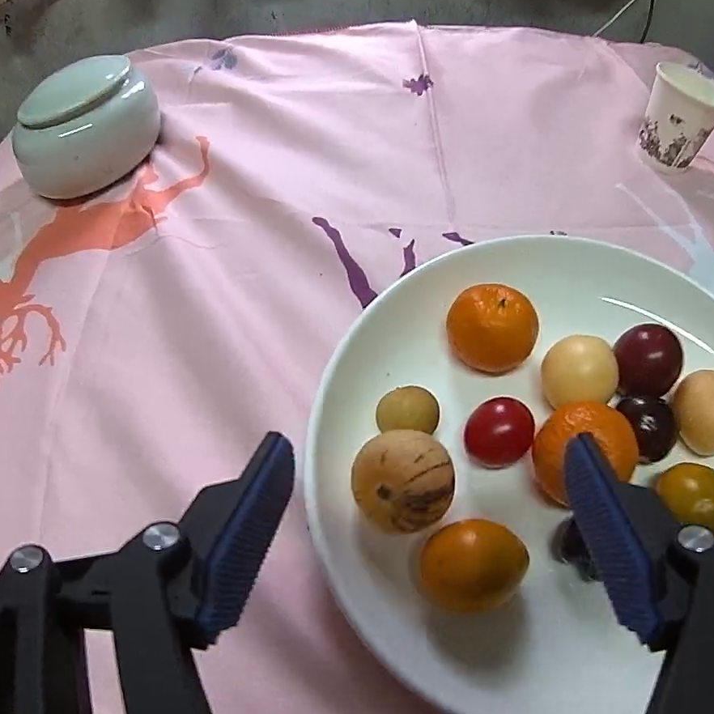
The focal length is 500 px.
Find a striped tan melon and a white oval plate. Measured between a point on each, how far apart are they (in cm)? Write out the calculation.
Striped tan melon: pixel (403, 481), depth: about 17.7 cm
White oval plate: pixel (592, 660), depth: about 16.4 cm
Difference across the image: about 11.6 cm
Depth difference = 17.7 - 16.4 = 1.3 cm
Straight-line distance = sqrt(difference across the image^2 + depth difference^2) = sqrt(11.6^2 + 1.3^2) = 11.7 cm
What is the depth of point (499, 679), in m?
0.155
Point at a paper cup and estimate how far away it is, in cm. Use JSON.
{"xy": [680, 129], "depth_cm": 35.2}
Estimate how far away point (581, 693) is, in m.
0.151
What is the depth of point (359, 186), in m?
0.344
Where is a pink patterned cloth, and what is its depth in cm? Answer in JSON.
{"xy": [144, 323], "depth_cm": 25.7}
